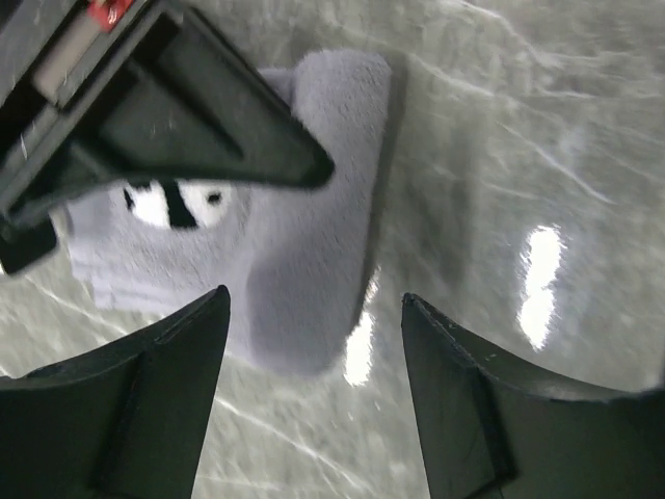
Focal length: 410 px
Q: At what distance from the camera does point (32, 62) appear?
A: Close to 12.2 cm.
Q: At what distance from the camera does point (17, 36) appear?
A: Close to 11.9 cm.
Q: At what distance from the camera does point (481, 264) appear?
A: Close to 18.1 cm.
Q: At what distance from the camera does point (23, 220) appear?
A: Close to 14.9 cm.
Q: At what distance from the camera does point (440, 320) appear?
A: Close to 11.4 cm.
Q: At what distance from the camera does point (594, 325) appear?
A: Close to 17.1 cm.
